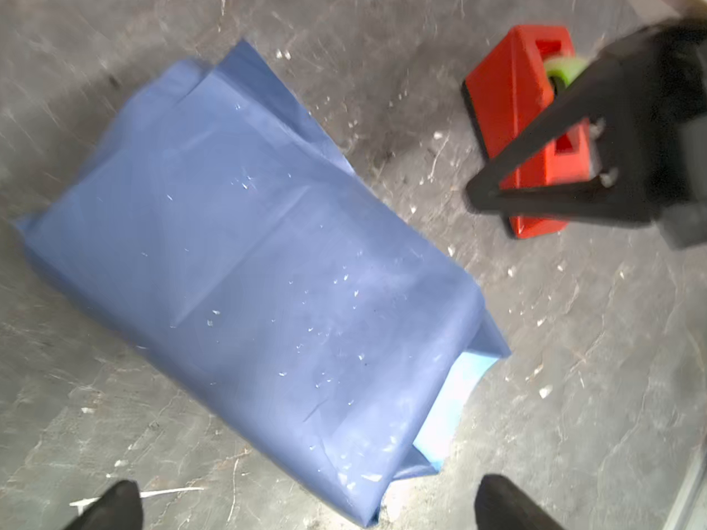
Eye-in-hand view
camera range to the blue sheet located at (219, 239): 18.0 centimeters
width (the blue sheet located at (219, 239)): 13.5 centimeters
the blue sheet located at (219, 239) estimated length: 28.3 centimeters
